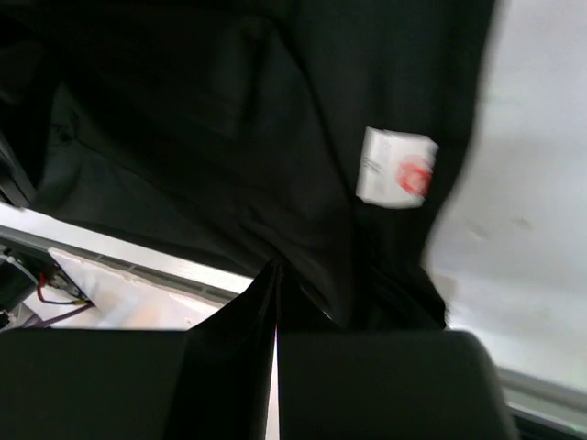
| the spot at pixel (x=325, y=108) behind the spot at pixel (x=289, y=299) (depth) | 0.042 meters |
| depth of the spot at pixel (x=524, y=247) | 0.145 meters |
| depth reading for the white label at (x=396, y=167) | 0.141 meters |
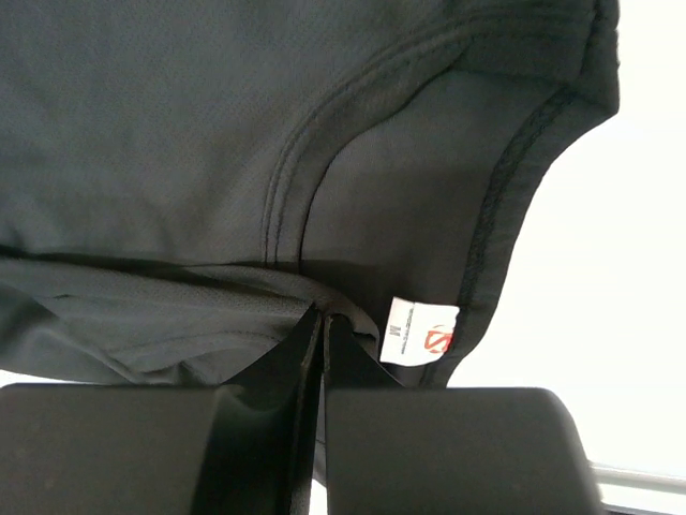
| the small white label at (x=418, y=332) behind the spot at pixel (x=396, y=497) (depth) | 0.135 meters |
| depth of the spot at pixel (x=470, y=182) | 0.133 meters |
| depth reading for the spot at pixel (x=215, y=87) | 0.128 meters |
